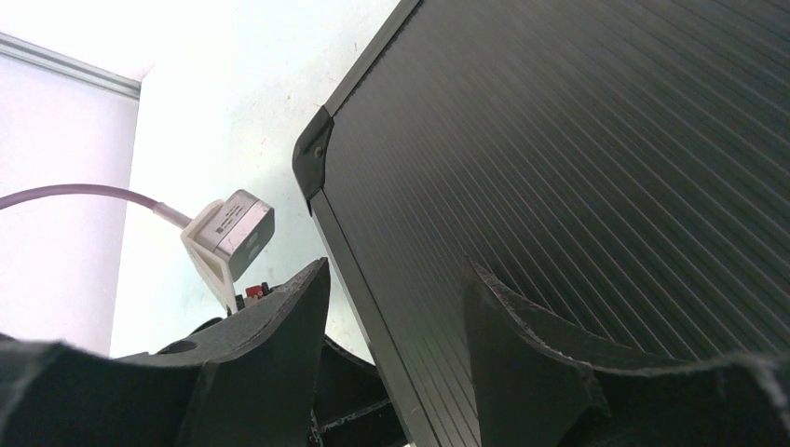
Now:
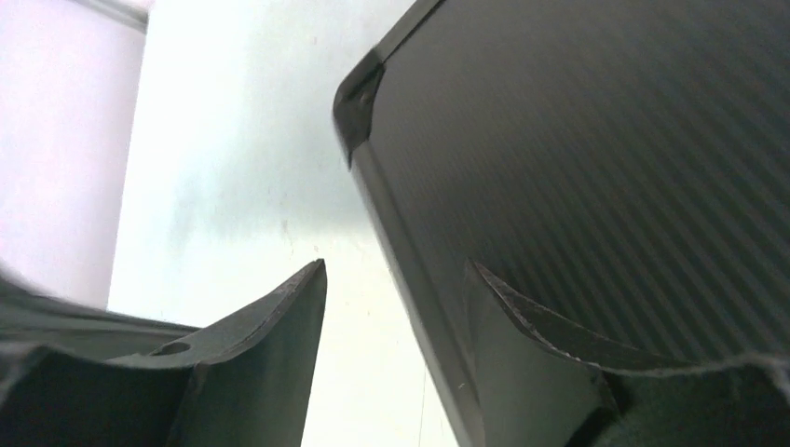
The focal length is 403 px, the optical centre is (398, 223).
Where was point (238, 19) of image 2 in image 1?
[220, 82]
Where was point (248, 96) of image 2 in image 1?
[231, 153]
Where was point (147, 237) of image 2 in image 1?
[145, 296]
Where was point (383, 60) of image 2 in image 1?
[335, 116]
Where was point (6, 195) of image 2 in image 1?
[8, 266]
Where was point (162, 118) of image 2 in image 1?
[155, 180]
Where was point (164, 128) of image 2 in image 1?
[157, 189]
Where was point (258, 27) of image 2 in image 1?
[237, 88]
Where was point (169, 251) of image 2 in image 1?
[165, 308]
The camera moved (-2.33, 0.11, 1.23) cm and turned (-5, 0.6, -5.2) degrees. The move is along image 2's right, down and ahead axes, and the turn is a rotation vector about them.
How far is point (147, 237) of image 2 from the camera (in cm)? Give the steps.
Same point in image 1: (145, 296)
Lens distortion: small
With the camera's turn undone = (145, 296) rotated by (5, -0.6, 5.2) degrees = (138, 237)
Disparity in x = 138 - 147 = -9 px, too small to triangulate
Depth by eye ~ 60.6 cm
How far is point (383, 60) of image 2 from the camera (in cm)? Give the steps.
Same point in image 1: (335, 116)
Lens distortion: small
With the camera's turn undone = (335, 116) rotated by (5, -0.6, 5.2) degrees = (341, 71)
Disparity in x = 341 - 383 = -42 px
Pixels from centre = 341 - 398 = -57 px
Depth = (focal length * move right - pixels from centre * move ahead) / disparity = (403 * (-2.33) - (-57) * 1.23) / (-42) = (-938.99 - (-70.11)) / (-42) = -868.88 / (-42) = 20.7 cm
